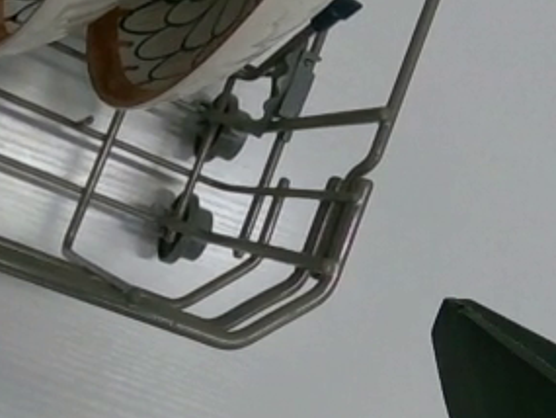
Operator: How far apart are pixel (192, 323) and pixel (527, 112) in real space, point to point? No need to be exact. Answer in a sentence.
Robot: A string stretched from pixel (192, 323) to pixel (527, 112) would measure 32 cm.
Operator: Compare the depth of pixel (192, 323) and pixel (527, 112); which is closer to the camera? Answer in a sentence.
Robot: Comparing how far pixel (192, 323) and pixel (527, 112) are from the camera, the nearer is pixel (192, 323).
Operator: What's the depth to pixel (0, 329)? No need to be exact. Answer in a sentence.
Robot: From the look of it, pixel (0, 329) is 35 cm from the camera.
